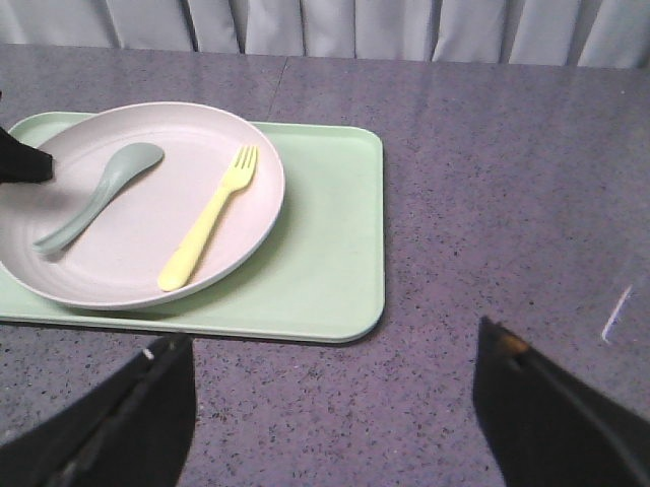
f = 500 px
Is the surface at [640, 342] at a shallower depth than the surface at [611, 148]?

Yes

Find the depth of the surface at [214, 85].

62.0 centimetres

The surface at [582, 28] is it farther from camera than the surface at [180, 129]?

Yes

For this image, determine the depth of the surface at [395, 185].

47.2 centimetres

Looking at this photo, what's the depth of the surface at [104, 85]?

61.9 centimetres

The surface at [214, 85] to the surface at [104, 85], how far?

13.5 centimetres

Could you tell me how far apart the surface at [611, 148] and the surface at [180, 129] really are?

43.8 centimetres

The surface at [395, 185] to the surface at [582, 28], how far?

37.3 centimetres

